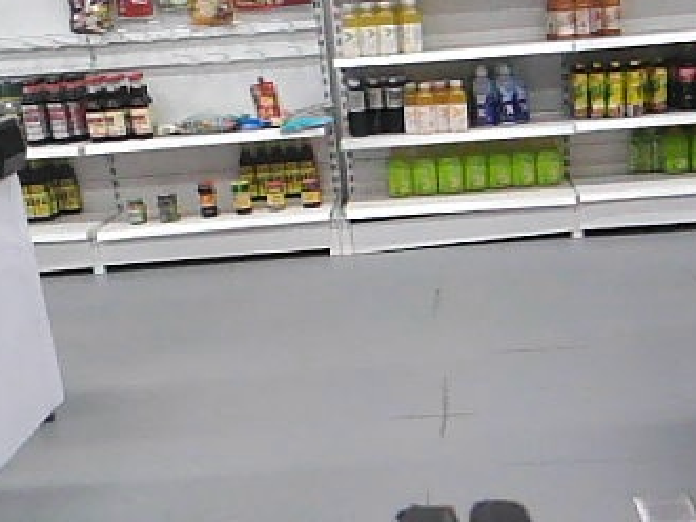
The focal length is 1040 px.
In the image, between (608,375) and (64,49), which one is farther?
(64,49)

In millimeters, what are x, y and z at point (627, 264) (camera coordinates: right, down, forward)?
(973, 10, 3558)

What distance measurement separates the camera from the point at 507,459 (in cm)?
223.3

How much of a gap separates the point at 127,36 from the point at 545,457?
270.3 centimetres

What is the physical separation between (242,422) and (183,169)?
1.953m

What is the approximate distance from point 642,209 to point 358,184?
1154 mm

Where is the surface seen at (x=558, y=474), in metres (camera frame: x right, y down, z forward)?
(0.441, 0.451, 2.143)

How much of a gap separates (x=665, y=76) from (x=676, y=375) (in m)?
1.727

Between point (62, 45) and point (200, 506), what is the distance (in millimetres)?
2575

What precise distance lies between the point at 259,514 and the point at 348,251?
1998mm

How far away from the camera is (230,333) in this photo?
3263 millimetres

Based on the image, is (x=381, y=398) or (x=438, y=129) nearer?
(x=381, y=398)

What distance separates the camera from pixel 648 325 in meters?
2.952

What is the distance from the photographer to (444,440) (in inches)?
92.96

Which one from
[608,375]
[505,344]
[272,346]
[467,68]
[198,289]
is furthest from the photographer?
[467,68]

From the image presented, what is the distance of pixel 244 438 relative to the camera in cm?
249.8

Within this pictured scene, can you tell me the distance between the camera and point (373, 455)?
7.651 ft

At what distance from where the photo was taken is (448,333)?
305.4 cm

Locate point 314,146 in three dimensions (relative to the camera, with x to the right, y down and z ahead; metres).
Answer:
(-0.133, -0.458, 4.243)

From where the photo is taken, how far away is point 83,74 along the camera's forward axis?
4267mm

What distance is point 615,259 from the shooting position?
3.600 meters

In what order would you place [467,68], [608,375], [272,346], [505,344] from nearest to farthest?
[608,375] < [505,344] < [272,346] < [467,68]
